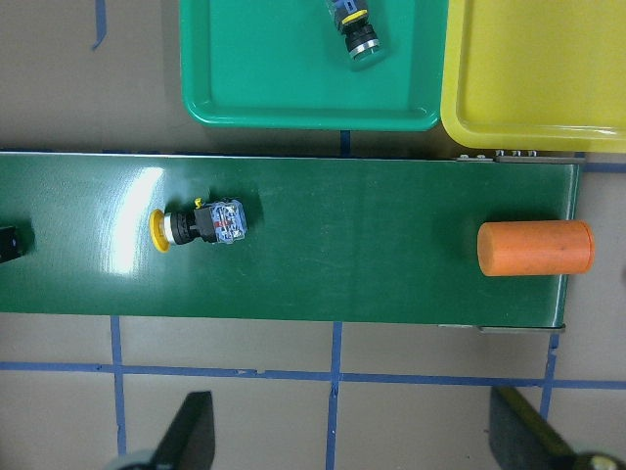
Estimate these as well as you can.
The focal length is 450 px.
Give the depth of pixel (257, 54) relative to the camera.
It's about 446 millimeters away.
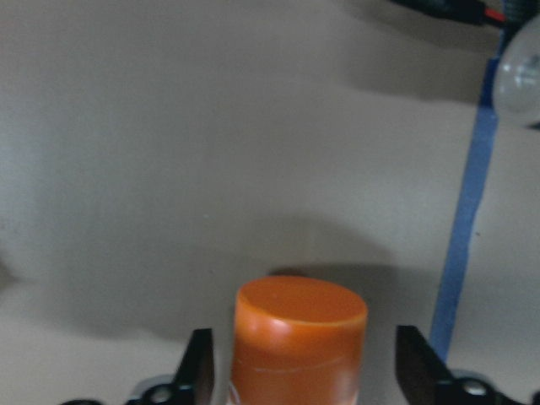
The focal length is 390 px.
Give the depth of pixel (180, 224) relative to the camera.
It's about 156 millimeters away.
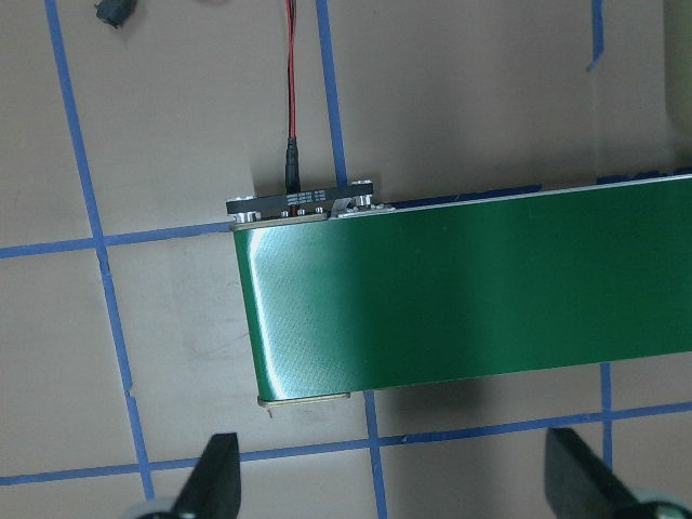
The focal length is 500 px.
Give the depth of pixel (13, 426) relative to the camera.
It's about 513 millimeters away.
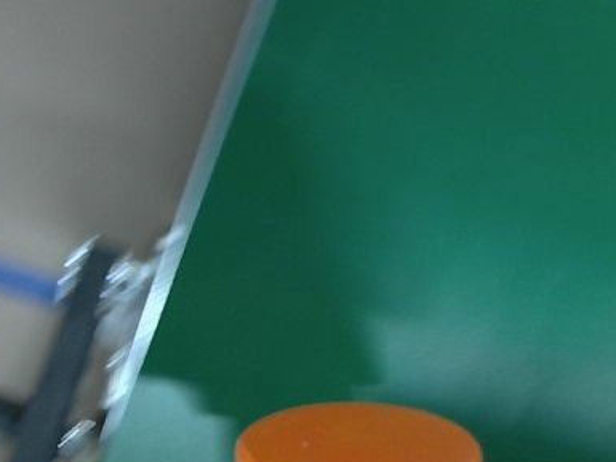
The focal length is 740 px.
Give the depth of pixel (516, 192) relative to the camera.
It's about 197 millimeters away.
